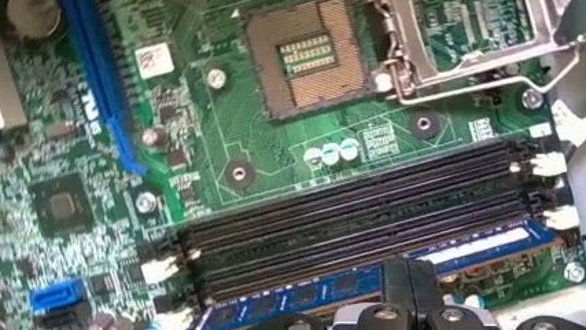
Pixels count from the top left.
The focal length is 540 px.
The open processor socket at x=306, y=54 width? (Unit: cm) Maybe 3.9 cm.
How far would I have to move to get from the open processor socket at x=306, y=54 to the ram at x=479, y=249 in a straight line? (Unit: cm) Looks like 9.7 cm.
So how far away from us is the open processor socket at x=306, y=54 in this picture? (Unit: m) 0.210 m from the camera.
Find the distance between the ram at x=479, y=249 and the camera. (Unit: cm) It's roughly 18.9 cm from the lens.
